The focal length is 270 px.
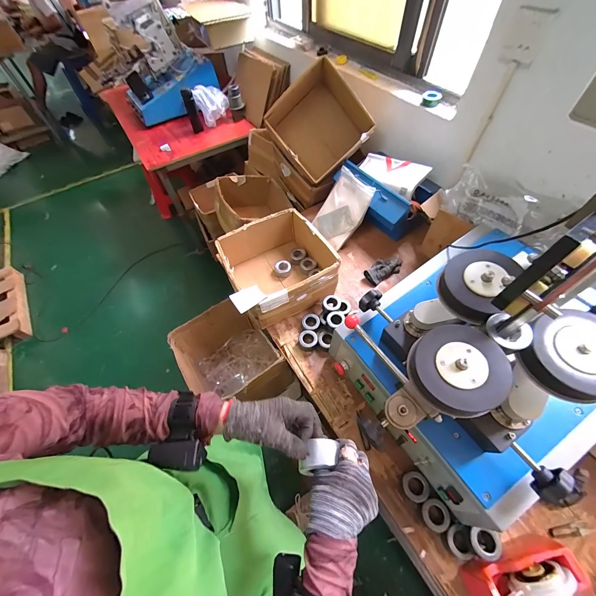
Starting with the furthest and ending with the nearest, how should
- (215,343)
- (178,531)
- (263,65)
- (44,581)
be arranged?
(263,65) > (215,343) > (178,531) > (44,581)

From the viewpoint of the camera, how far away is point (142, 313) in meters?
1.761

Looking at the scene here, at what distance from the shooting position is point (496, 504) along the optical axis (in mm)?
498

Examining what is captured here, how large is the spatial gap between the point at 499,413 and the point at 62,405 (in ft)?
2.331

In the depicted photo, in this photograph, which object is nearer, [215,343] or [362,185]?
[362,185]

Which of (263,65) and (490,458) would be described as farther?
(263,65)

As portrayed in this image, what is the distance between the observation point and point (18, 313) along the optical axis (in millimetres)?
1616

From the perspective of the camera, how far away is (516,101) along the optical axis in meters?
0.707

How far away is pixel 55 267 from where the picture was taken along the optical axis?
1915mm

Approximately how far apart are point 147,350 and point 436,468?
1.605 m

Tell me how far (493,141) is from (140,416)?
3.615 feet

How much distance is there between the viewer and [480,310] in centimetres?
45.8

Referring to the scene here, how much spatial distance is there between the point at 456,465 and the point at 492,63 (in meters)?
0.987

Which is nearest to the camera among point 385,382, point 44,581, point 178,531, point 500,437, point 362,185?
point 44,581

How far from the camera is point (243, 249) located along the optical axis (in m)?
1.049

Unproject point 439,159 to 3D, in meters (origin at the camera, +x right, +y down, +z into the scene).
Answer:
(0.511, -0.500, 0.970)

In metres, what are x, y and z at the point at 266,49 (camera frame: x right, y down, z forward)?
(-0.180, -1.410, 1.521)

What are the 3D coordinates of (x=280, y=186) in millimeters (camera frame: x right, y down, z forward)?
(-91, -588, 1418)

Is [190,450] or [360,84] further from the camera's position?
[360,84]

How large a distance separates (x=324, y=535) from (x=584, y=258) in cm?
48.3

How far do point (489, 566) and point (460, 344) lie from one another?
1.703 ft

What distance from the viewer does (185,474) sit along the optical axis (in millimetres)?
413

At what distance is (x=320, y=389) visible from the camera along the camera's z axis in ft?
2.646
